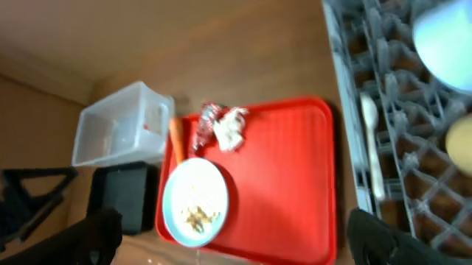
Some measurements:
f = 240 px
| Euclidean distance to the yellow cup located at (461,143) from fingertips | 28.2 centimeters |
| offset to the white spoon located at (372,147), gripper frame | 20.2 centimeters right, then 9.5 centimeters down, then 23.7 centimeters forward |
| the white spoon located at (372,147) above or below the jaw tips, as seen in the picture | above |
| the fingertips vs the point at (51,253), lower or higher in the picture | higher |
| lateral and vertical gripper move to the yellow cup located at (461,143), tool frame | 23.6 centimeters right, then 4.3 centimeters down |
